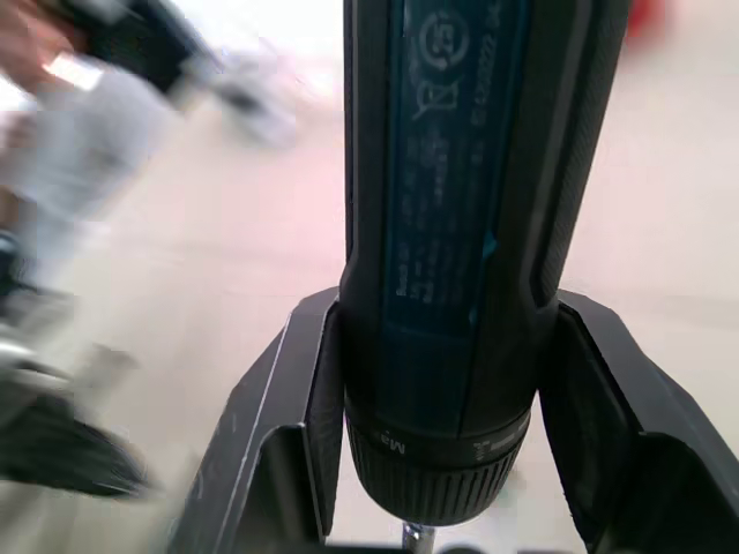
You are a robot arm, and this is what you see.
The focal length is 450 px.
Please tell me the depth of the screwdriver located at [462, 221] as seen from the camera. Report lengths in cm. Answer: About 5.9 centimeters
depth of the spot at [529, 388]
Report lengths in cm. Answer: About 7.6 centimeters
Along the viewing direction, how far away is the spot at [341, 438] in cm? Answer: About 8.1 centimeters
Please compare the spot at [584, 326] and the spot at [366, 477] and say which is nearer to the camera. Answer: The spot at [584, 326]
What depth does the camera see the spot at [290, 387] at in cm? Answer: About 6.3 centimeters
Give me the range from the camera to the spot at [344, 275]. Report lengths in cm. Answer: About 7.6 centimeters
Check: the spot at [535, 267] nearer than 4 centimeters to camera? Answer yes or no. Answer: No
